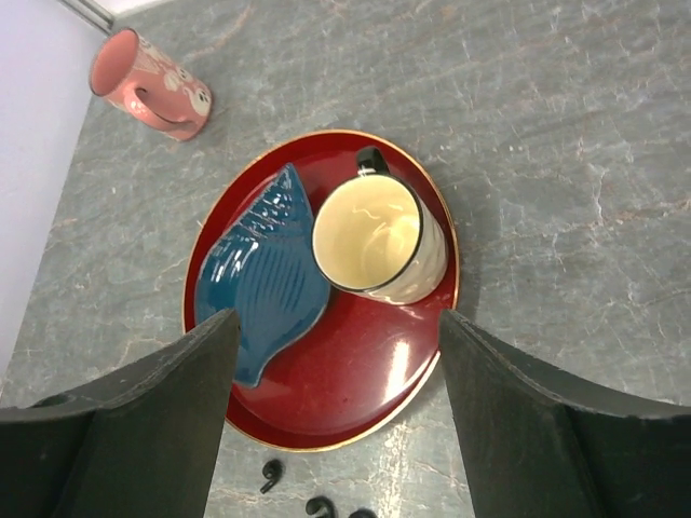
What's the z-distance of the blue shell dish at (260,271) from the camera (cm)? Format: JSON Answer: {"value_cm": 42}
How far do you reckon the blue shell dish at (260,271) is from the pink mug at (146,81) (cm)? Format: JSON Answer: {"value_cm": 26}
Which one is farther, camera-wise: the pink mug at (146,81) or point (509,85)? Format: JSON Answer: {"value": "pink mug at (146,81)"}
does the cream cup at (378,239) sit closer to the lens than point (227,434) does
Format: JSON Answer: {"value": true}
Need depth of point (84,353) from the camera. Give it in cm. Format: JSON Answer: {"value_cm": 57}
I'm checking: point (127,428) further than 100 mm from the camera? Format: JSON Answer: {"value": false}
